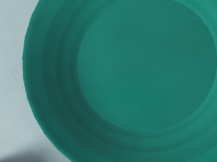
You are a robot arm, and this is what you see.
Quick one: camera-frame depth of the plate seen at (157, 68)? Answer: Approximately 25.0 cm
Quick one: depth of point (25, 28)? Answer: Approximately 25.1 cm
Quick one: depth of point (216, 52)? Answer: Approximately 24.6 cm
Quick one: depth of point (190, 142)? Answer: Approximately 25.2 cm
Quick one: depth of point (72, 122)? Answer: Approximately 25.1 cm
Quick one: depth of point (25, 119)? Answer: Approximately 26.6 cm
